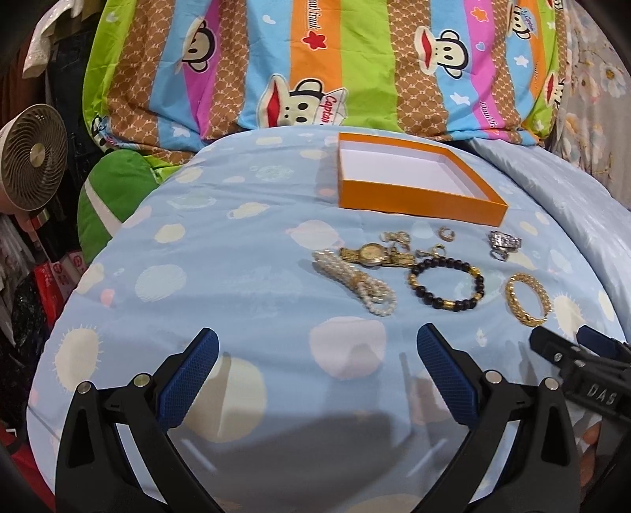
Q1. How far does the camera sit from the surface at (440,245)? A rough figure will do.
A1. roughly 20 cm

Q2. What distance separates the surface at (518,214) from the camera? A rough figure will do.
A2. roughly 27 cm

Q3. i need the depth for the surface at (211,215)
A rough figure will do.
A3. roughly 24 cm

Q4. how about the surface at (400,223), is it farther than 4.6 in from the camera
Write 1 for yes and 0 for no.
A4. 1

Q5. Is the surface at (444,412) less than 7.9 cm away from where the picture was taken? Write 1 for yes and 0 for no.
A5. 0

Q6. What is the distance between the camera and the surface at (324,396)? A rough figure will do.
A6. roughly 11 cm

